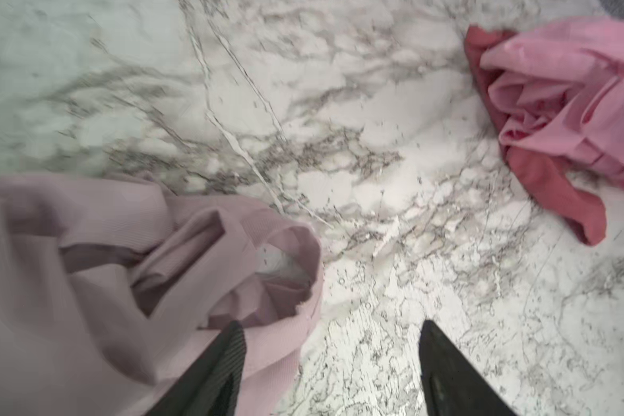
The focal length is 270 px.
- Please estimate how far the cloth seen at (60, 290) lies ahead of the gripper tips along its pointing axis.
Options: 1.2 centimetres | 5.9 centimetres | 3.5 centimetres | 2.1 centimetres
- 3.5 centimetres
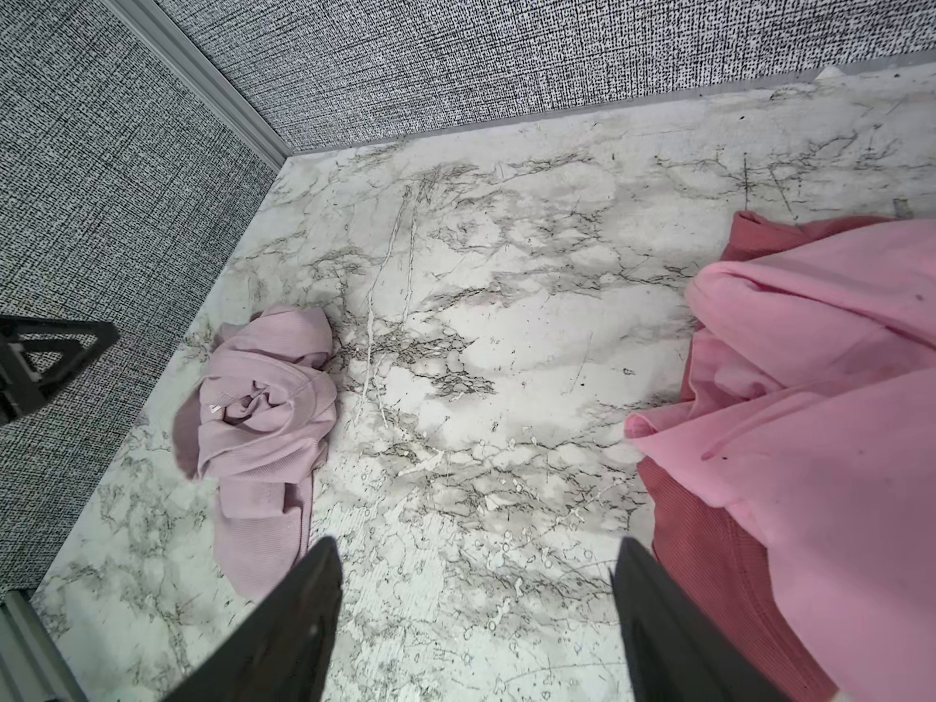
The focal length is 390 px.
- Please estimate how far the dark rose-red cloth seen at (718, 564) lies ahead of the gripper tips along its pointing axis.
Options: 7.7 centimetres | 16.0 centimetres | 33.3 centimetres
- 7.7 centimetres
